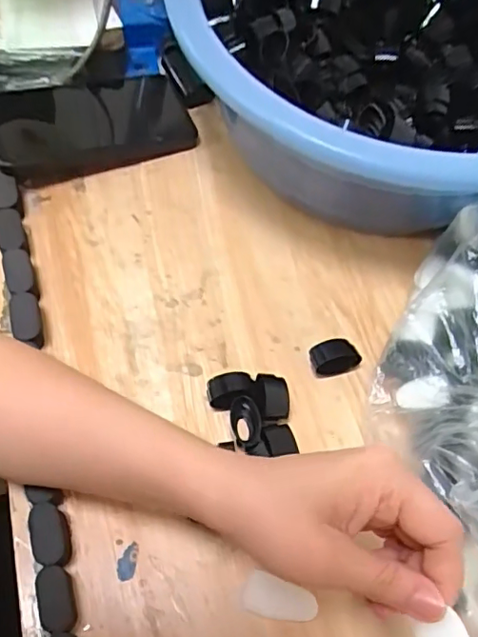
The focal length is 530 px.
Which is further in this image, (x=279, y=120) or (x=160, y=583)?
(x=279, y=120)

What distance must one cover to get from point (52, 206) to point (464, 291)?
318mm

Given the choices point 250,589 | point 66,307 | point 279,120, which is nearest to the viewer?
point 250,589

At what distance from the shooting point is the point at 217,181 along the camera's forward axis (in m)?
0.484

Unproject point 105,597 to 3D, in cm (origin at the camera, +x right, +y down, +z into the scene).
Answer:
(-8.0, 16.6, 28.3)

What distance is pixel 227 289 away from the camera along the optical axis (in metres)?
0.417

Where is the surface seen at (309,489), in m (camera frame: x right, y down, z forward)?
(0.029, 0.073, 0.212)

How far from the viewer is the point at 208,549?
30.5cm

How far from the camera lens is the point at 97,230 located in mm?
436

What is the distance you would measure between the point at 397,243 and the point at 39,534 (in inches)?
13.98

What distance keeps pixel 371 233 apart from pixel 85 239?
0.227 metres

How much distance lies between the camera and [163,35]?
544 millimetres

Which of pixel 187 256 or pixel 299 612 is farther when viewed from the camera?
pixel 187 256

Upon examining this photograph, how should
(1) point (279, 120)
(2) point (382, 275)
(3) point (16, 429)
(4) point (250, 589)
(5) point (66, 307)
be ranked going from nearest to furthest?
(3) point (16, 429) < (4) point (250, 589) < (1) point (279, 120) < (5) point (66, 307) < (2) point (382, 275)

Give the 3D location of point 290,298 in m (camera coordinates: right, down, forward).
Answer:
(0.038, -0.009, 0.421)

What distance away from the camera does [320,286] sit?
0.434 metres

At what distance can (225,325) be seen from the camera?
1.316 ft

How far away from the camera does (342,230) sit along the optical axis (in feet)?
1.510

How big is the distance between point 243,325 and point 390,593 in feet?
0.773

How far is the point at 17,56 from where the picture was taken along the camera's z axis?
0.476 metres

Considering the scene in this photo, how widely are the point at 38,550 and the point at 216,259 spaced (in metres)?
0.251

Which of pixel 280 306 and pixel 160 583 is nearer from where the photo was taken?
pixel 160 583

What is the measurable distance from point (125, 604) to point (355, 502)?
0.551 feet
